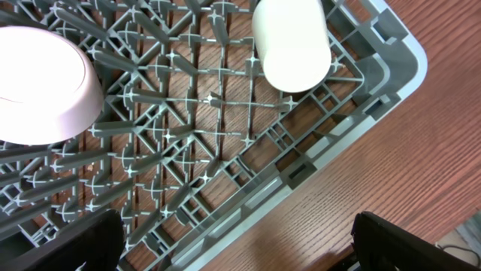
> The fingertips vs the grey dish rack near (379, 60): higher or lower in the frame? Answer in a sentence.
The fingertips are lower in the frame.
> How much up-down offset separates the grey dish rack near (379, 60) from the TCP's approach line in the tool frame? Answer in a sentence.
The up/down move of the end effector in its own frame that lines it up with the grey dish rack is 3.7 cm up.
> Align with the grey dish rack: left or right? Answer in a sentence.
With the gripper as reference, the grey dish rack sits to the right.
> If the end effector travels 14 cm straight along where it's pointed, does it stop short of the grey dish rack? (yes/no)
Yes.
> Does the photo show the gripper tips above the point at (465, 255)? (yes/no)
Yes.
